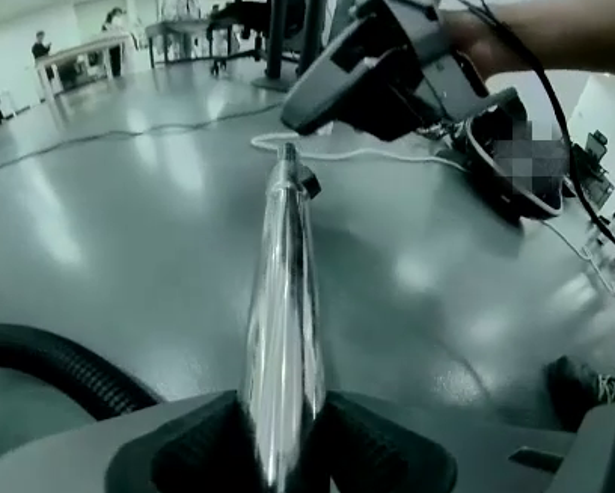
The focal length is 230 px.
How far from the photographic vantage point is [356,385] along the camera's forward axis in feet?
0.552

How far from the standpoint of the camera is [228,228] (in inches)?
10.59

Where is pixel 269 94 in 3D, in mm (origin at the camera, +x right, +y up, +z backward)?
(-139, 625, -853)

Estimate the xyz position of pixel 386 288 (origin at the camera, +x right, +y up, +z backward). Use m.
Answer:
(0.089, -0.045, -0.248)

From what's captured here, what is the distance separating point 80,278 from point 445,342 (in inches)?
16.02

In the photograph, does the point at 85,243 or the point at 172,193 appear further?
the point at 172,193

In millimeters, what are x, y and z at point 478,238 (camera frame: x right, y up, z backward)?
(308, 22, -373)

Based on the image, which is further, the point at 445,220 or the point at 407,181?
the point at 407,181

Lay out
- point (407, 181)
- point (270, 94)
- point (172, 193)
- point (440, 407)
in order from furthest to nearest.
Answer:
1. point (270, 94)
2. point (407, 181)
3. point (172, 193)
4. point (440, 407)

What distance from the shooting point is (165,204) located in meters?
0.285

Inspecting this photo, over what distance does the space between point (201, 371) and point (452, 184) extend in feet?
2.027

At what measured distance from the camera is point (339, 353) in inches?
7.33

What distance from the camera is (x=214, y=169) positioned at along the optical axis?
0.365 metres

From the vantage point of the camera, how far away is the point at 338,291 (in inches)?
9.17

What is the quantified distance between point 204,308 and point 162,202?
0.190 metres

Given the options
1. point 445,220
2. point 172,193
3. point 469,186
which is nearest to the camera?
point 172,193

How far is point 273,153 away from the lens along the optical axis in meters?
0.434

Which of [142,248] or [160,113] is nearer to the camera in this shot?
[142,248]

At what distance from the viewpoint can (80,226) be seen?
0.757ft

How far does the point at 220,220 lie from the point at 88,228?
0.629 ft

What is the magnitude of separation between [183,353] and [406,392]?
0.647 ft

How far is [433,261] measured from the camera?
29.8cm

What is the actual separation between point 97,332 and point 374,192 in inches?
16.87
